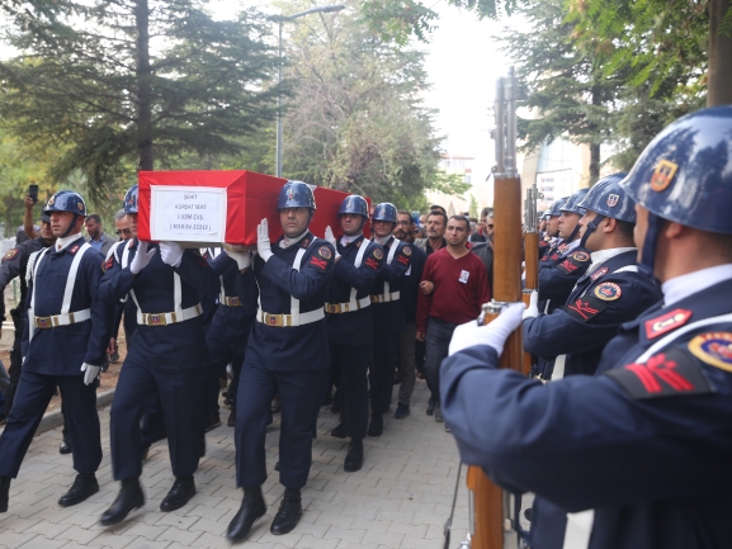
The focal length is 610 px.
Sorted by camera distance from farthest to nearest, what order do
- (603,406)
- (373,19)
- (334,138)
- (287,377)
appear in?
1. (334,138)
2. (373,19)
3. (287,377)
4. (603,406)

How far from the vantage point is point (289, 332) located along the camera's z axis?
457cm

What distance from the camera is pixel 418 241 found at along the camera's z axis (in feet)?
30.6

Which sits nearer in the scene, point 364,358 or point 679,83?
point 364,358

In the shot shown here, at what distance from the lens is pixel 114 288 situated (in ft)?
14.9

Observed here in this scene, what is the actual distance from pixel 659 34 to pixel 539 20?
1587 cm

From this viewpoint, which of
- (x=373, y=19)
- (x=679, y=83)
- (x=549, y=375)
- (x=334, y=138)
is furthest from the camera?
(x=334, y=138)

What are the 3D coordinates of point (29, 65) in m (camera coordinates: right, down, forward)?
(-5.59, -3.48, 10.14)

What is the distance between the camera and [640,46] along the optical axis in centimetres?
580

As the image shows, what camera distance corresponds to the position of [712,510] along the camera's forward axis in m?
1.26

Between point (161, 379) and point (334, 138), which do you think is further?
point (334, 138)

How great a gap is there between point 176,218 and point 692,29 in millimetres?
4387

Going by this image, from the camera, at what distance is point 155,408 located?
19.0 feet

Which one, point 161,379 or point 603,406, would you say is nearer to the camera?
point 603,406

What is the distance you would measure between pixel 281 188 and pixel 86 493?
282 cm

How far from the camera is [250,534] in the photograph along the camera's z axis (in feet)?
14.0

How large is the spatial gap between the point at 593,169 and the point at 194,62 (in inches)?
547

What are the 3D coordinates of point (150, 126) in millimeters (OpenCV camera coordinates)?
(-3703, -2547, 10498)

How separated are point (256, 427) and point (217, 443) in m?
2.04

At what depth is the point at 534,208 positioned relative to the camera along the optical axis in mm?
3786

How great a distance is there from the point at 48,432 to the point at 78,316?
2262 mm

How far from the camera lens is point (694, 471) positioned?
1176 mm

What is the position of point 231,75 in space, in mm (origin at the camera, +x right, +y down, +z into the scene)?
(-2412, -3570, 10987)
